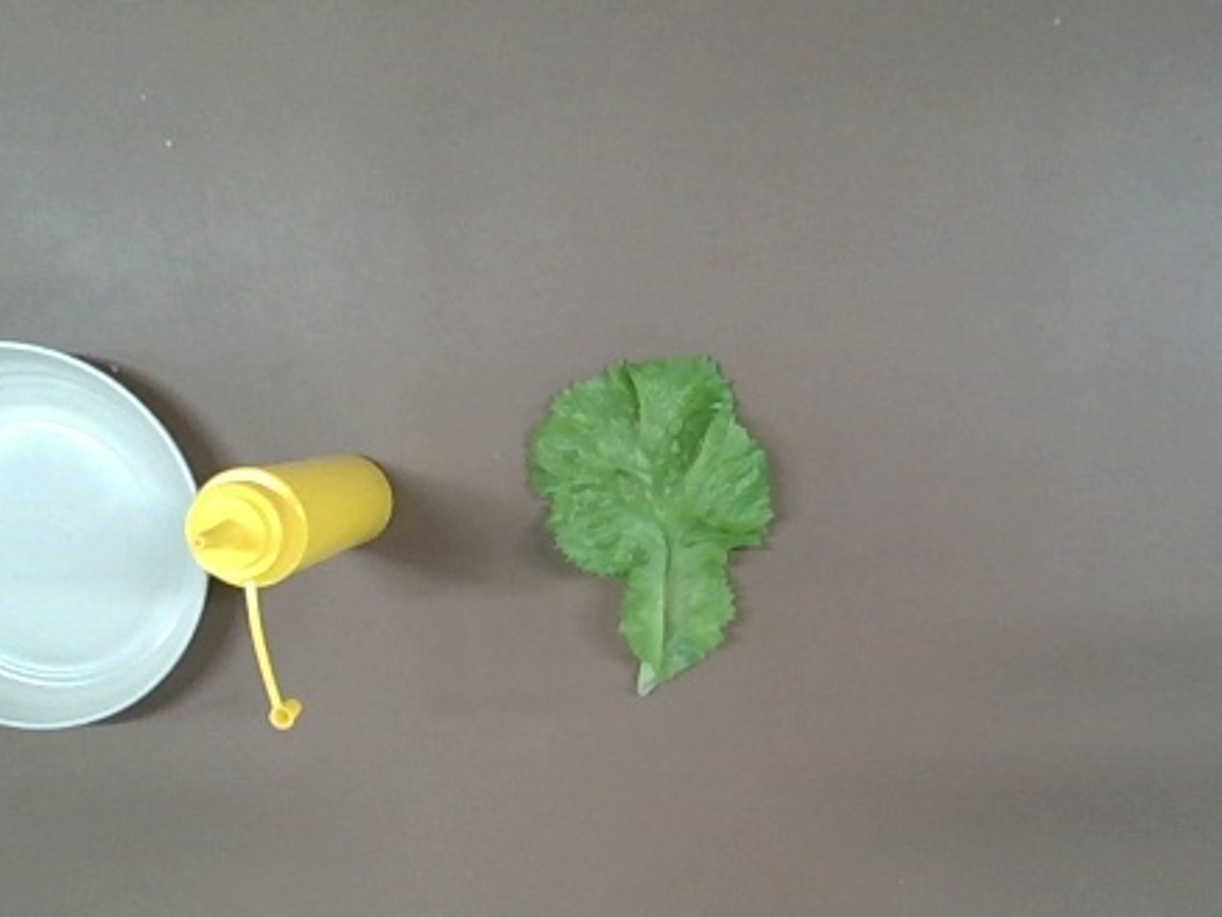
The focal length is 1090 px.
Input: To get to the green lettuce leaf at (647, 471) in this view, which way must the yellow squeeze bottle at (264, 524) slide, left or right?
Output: Right.
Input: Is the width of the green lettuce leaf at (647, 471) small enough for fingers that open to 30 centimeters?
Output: Yes.
